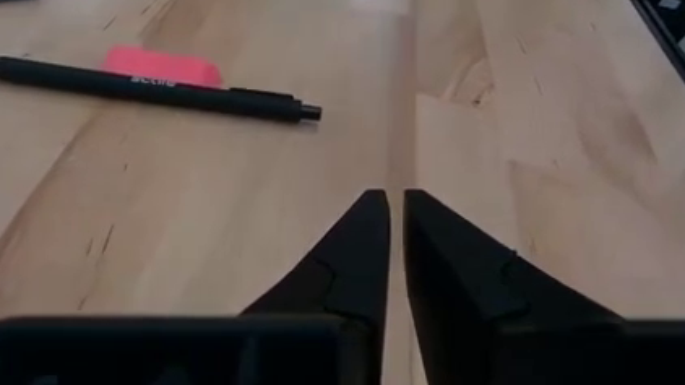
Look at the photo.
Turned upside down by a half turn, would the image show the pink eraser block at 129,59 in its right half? yes
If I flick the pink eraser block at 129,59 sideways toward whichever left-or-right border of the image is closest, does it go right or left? left
